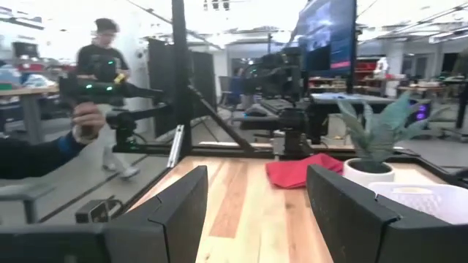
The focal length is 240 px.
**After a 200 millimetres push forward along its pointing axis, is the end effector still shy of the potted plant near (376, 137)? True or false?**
true

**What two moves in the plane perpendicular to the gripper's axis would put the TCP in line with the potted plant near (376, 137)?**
right: 261 millimetres, down: 113 millimetres

